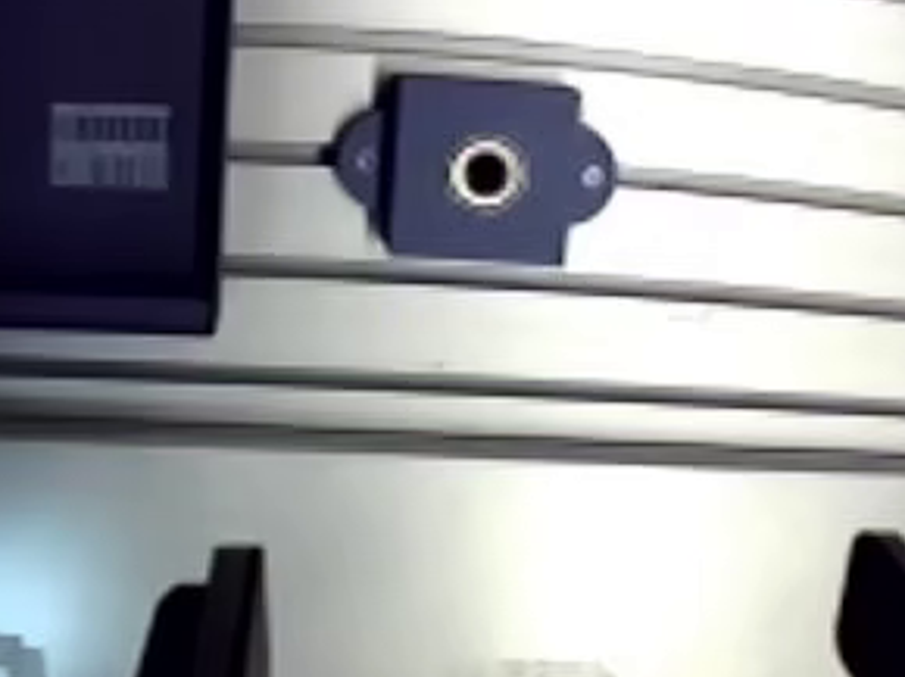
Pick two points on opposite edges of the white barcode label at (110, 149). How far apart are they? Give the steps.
True span: about 3.4 cm
Edges: (110, 107), (110, 188)
Span in pixels = 188 - 107 = 81 px
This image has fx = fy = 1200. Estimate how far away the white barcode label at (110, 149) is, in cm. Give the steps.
Depth = focal length * true span / span in pixels = 1200 * 3.4 / 81 = 50.4 cm
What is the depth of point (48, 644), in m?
0.567
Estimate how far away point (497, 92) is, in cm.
46.6
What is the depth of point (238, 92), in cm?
48.7
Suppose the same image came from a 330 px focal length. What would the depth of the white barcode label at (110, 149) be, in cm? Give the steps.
Depth = focal length * true span / span in pixels = 330 * 3.4 / 81 = 13.9 cm
